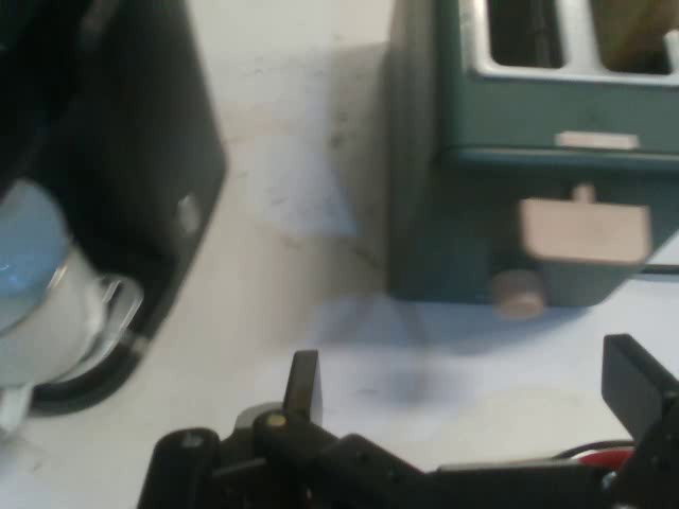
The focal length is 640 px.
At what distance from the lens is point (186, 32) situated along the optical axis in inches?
12.13

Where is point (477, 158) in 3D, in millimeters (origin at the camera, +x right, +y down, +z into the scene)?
(56, -39, 260)

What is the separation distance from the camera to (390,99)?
437 millimetres

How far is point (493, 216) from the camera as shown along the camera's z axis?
0.295 metres

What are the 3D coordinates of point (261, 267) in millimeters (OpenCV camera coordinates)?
(-49, 9, 399)

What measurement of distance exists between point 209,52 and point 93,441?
0.282 metres

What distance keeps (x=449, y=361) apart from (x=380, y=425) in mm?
57

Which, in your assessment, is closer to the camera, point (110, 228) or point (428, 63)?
point (428, 63)

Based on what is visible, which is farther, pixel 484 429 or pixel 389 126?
pixel 389 126

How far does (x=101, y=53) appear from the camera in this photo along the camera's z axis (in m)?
0.236

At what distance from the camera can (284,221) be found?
415 mm

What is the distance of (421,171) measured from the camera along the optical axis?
29.1 cm

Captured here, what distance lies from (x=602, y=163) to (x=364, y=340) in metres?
0.175

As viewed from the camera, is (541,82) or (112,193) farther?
(112,193)

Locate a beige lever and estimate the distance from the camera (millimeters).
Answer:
[584,229], 266 millimeters

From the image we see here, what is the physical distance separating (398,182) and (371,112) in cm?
10.5

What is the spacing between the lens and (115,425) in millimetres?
352

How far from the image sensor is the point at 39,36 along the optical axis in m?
0.204
